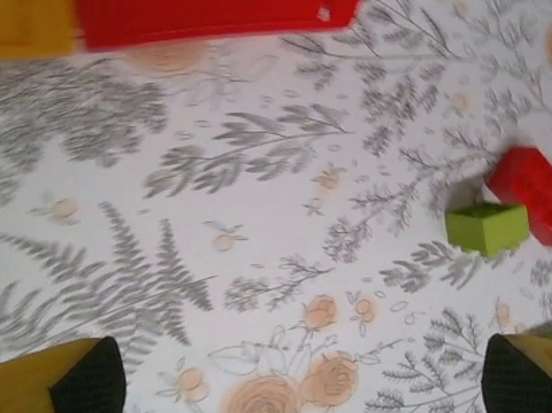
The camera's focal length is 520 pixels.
Which is nearer to the camera, would you say: pixel (x=94, y=146) or pixel (x=513, y=154)? -> Pixel (x=94, y=146)
What's the spatial distance between pixel (x=473, y=270) and pixel (x=227, y=52) (centimeters)? A rough figure will do. -> 19 cm
how far away is pixel (x=434, y=215) from the camera in this shot
Give it in centimeters. A rough figure will do. -> 30 cm
Determine the distance from pixel (x=434, y=215) to pixel (x=418, y=165). Give it in centimeters. A rough figure will do. -> 3 cm
Pixel (x=227, y=52) is how far from the camera (centimeters)? A rough figure will do. -> 25 cm
Give the depth of pixel (x=418, y=165) relative to the camera. Give it in centimeters. A rough figure will do. -> 29 cm
